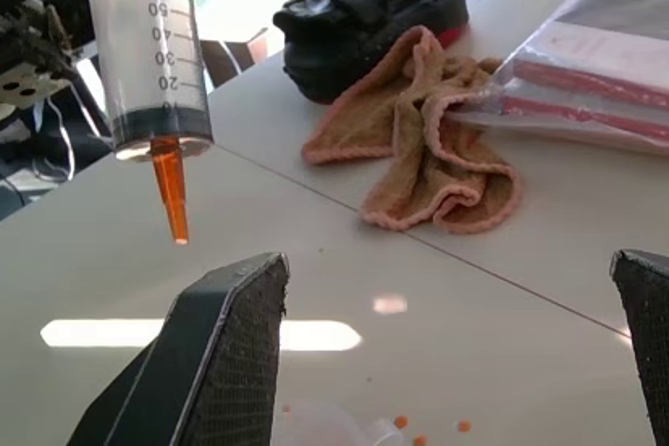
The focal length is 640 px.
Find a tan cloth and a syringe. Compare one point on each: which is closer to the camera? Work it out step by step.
Tan cloth: pixel (445, 178), depth ≈ 49.4 cm
Syringe: pixel (143, 8), depth ≈ 24.6 cm
Comparison: 24.6 < 49.4
Closer to the camera: syringe
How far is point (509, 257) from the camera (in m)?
0.433
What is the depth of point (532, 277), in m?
0.415
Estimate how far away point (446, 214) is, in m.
0.476
